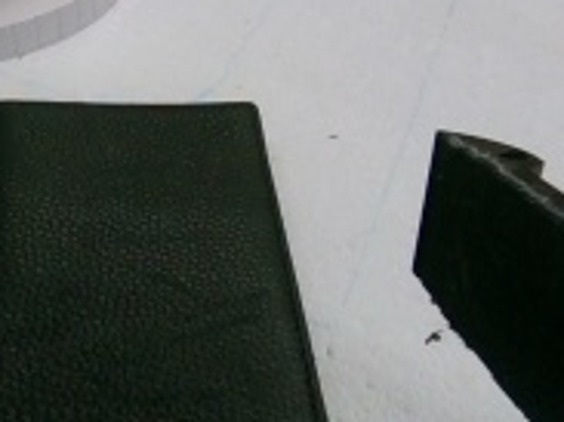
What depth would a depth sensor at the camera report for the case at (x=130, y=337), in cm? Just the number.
15.8
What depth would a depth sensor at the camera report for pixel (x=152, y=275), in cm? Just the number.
17.1
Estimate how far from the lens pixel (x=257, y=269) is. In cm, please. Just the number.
17.9
